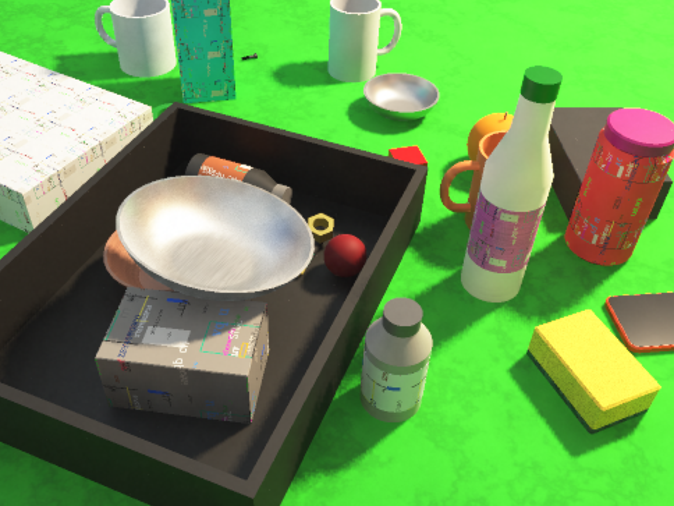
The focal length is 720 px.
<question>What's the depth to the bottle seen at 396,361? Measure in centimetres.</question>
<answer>55.0 cm</answer>
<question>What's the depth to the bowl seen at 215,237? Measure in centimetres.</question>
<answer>67.8 cm</answer>
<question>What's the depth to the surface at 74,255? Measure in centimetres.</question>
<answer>70.2 cm</answer>
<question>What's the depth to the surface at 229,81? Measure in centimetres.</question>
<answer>94.7 cm</answer>
